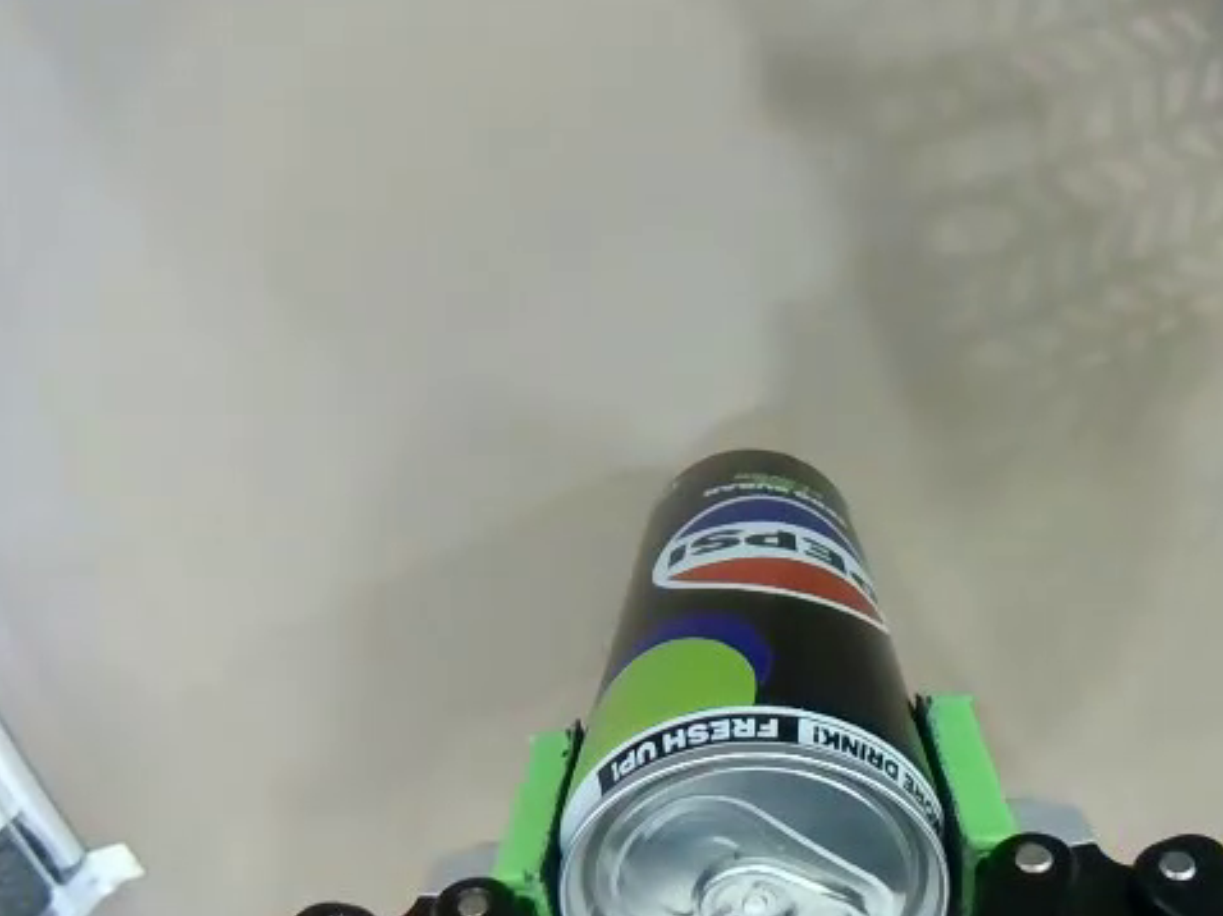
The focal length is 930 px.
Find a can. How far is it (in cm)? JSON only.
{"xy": [750, 820], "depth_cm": 11.2}
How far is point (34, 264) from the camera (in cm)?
26.0
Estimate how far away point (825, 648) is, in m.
0.138
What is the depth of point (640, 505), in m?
0.271
